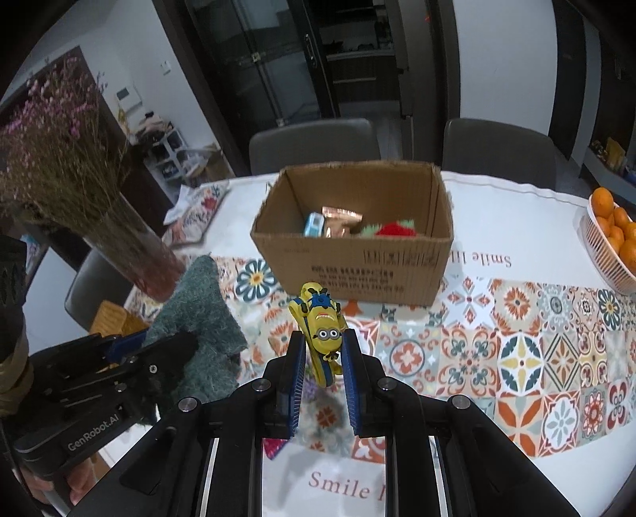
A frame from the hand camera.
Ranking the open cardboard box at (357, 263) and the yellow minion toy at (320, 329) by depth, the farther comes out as the open cardboard box.
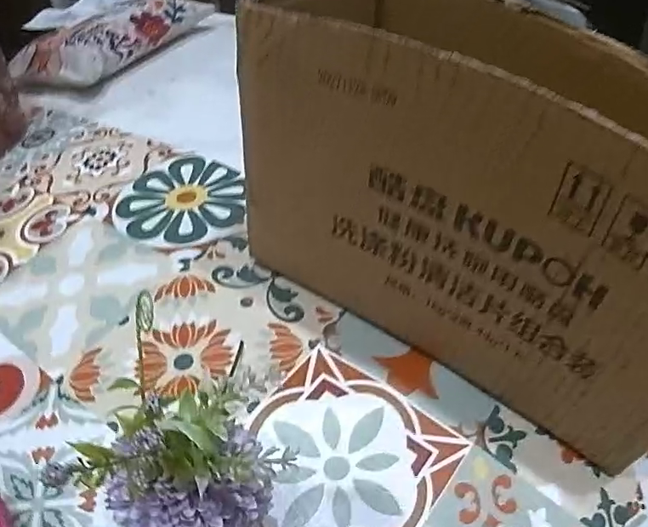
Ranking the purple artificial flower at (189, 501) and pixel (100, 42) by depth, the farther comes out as pixel (100, 42).
